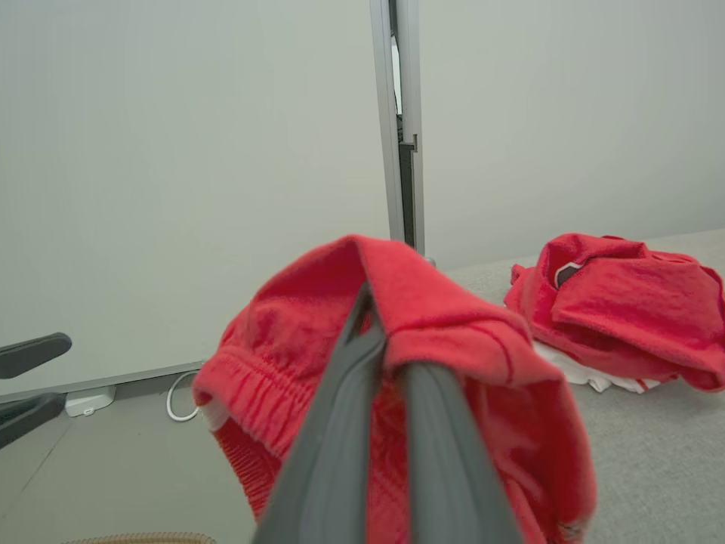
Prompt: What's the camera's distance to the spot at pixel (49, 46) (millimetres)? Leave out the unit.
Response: 570

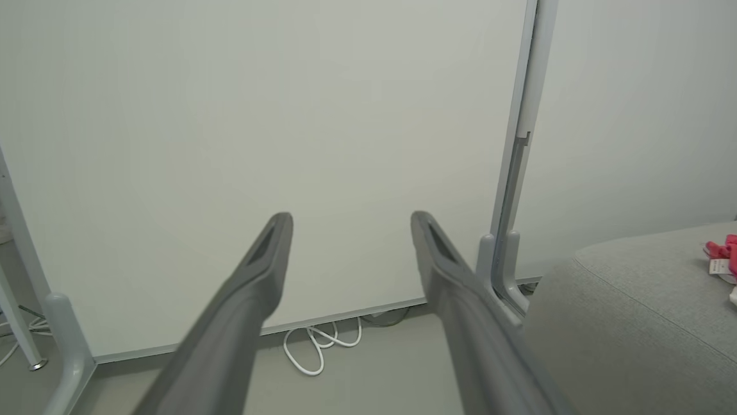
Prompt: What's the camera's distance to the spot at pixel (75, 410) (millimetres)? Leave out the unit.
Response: 599

